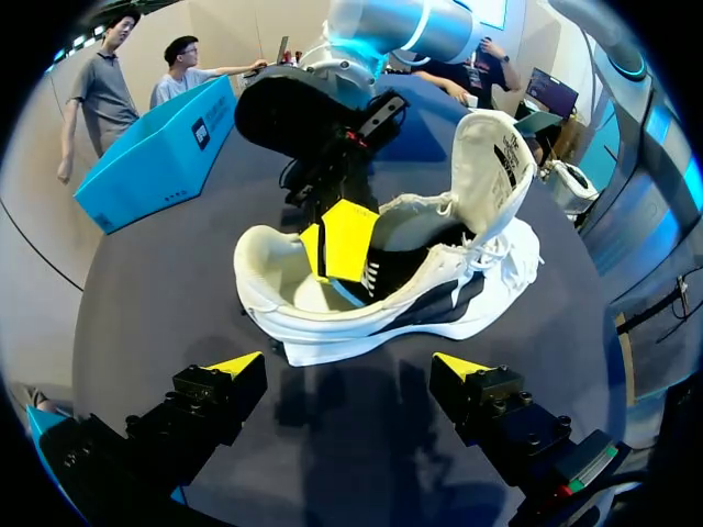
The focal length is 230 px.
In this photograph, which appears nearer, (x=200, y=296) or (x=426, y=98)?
(x=200, y=296)

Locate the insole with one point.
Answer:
(348, 290)

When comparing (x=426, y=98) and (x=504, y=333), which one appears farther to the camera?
(x=426, y=98)

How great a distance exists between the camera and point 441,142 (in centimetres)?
37.2

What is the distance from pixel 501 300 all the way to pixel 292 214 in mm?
253

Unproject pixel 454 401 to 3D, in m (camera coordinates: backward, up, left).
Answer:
(-0.078, -0.055, -0.043)

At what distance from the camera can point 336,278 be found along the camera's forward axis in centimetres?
12.0

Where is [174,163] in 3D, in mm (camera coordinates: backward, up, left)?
(-248, 159, 264)

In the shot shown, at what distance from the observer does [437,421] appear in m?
0.161

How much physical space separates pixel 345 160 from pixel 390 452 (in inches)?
8.94

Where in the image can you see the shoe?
(374, 298)

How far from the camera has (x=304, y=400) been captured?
175mm

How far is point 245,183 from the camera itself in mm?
319

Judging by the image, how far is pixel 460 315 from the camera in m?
0.176

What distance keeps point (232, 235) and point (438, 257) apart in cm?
24.9

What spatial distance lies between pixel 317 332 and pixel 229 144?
1.552 ft

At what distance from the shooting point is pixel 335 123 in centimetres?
13.9

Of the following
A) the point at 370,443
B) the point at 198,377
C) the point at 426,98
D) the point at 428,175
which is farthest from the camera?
the point at 426,98

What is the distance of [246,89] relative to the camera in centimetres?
10.9
